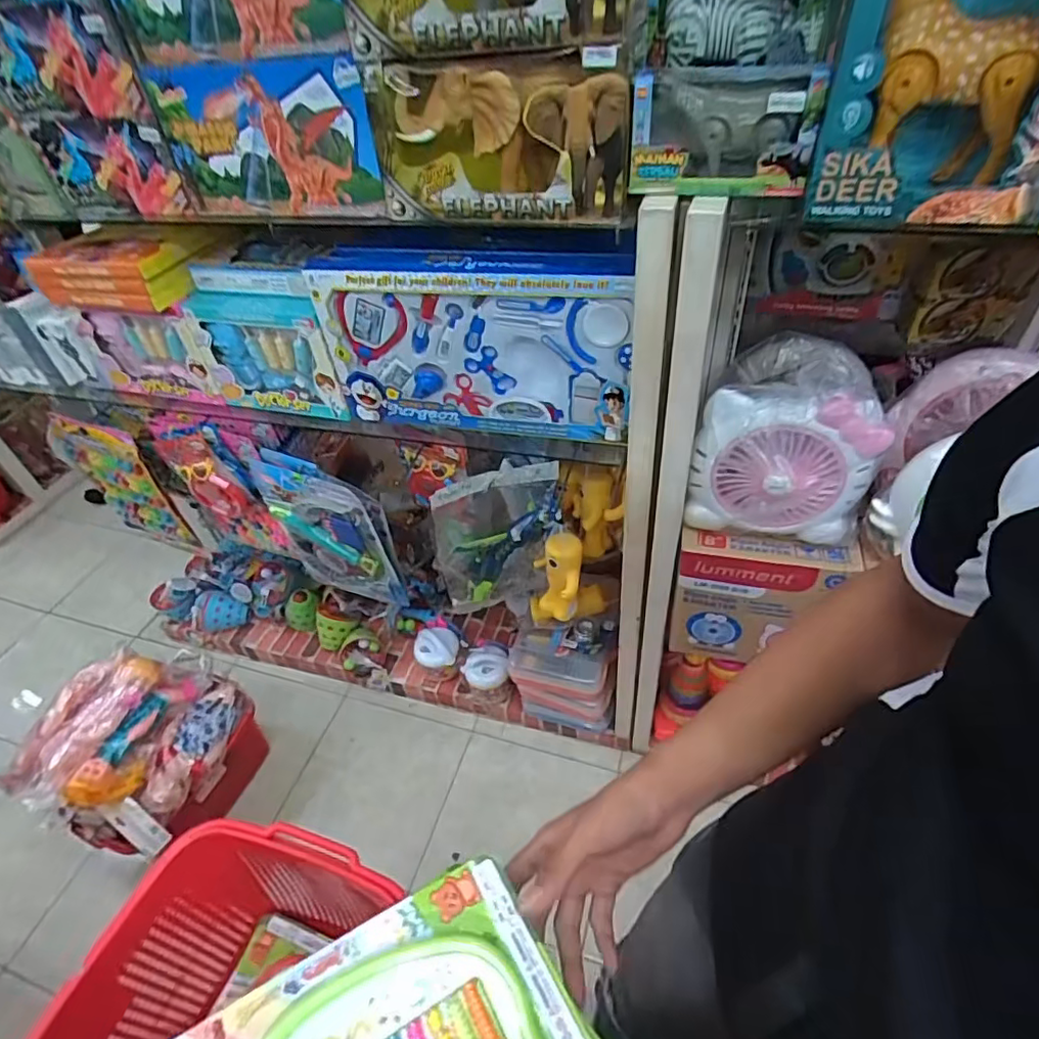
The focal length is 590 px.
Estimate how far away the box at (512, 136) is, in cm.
68.8
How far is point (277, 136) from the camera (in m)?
0.744
